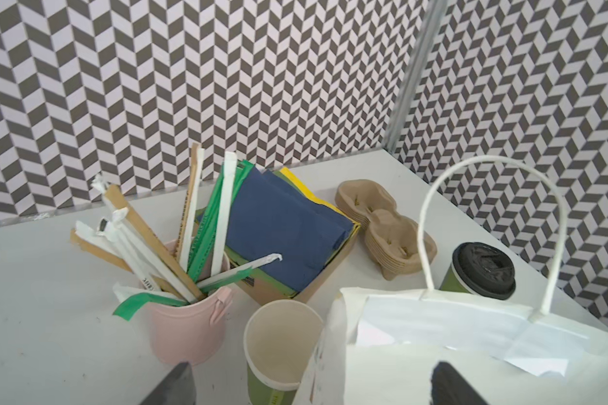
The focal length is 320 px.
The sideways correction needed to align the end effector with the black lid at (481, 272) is 24.9 cm to the right.
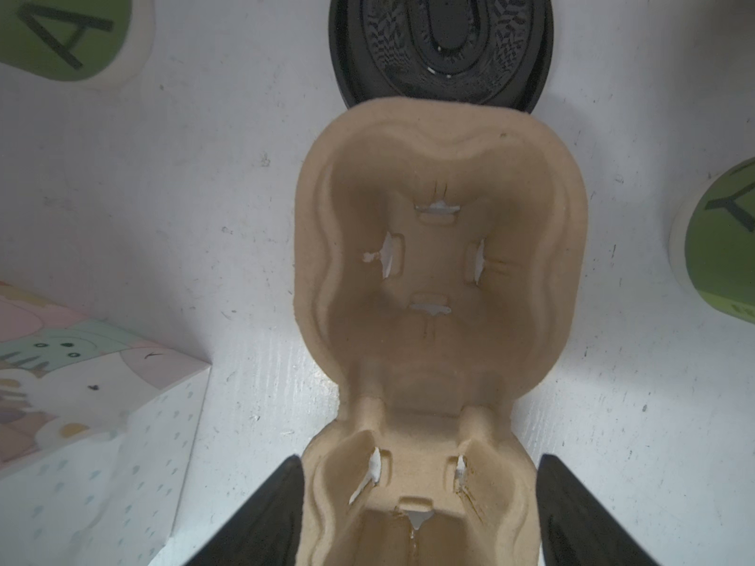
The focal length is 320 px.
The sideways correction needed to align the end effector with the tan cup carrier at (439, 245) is 1.6 cm to the right.
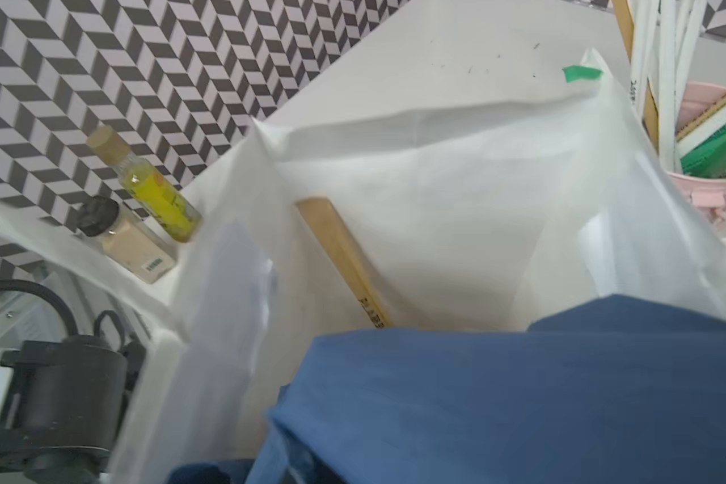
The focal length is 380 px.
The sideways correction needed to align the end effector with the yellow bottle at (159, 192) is 19.2 cm to the left.
